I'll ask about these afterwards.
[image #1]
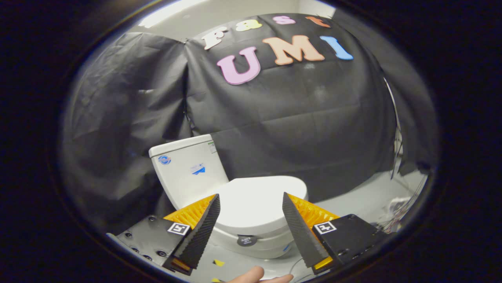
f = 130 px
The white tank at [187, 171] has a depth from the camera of 50.7cm.
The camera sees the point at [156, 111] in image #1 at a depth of 60.5cm.
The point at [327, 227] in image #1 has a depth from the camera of 6.1cm.
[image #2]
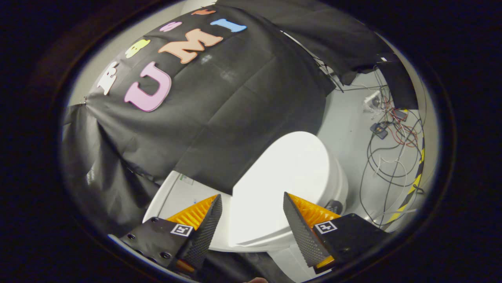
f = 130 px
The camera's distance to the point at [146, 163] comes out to 53.4cm.
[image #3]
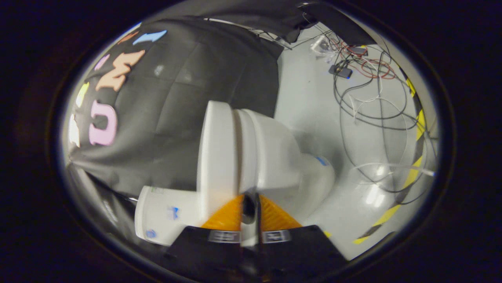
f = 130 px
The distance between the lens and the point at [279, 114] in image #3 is 73.9cm.
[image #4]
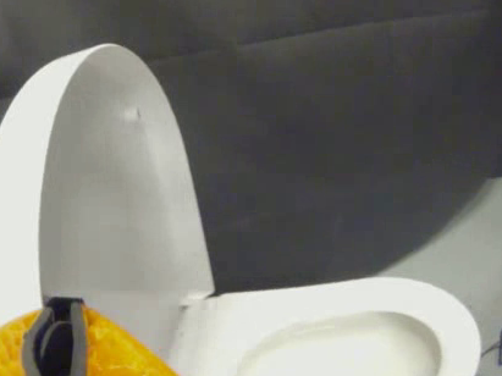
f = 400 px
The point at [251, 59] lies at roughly 57.7cm from the camera.
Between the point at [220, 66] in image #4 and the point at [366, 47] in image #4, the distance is 25.9cm.
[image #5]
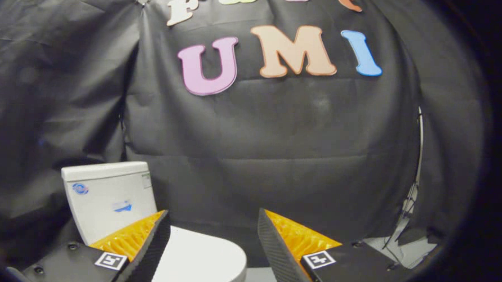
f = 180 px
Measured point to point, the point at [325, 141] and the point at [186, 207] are 68.3cm apart.
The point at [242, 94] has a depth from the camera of 71.3cm.
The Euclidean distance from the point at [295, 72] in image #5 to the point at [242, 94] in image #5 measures 23.8cm.
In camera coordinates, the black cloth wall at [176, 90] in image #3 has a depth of 48.6cm.
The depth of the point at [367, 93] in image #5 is 64.6cm.
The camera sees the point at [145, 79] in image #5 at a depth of 75.8cm.
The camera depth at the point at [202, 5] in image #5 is 71.1cm.
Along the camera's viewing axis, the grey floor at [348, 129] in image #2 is 64.9cm out.
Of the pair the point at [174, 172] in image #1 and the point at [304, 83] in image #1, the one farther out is the point at [304, 83] in image #1.
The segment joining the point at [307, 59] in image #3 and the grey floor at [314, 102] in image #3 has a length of 38.7cm.
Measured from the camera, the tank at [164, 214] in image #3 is 31.8cm away.
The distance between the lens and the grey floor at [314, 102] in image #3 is 52.2cm.
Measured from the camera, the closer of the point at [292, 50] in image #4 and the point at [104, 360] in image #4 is the point at [104, 360] in image #4.
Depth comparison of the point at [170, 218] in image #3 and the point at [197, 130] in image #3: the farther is the point at [197, 130] in image #3.
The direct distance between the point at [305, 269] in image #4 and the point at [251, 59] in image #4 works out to 50.9cm.
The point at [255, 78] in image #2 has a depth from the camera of 60.2cm.
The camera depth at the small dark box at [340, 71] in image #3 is 35.4cm.
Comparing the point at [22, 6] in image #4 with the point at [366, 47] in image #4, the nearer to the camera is the point at [22, 6] in image #4.
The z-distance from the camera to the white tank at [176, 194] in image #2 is 37.2cm.
